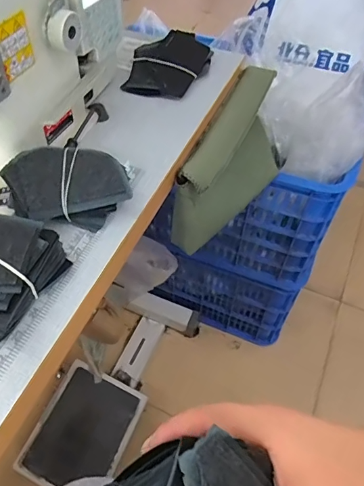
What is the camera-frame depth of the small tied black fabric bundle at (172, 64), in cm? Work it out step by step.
Edge pixels: (120, 88), (212, 52)
True size across the view ~ 14.1 cm
Size in pixels = sqrt((212 - 120)**2 + (88 - 52)**2) = 99 px
Focal length ~ 420 px
Distance = focal length * true size / size in pixels = 420 * 14.1 / 99 = 59.8 cm
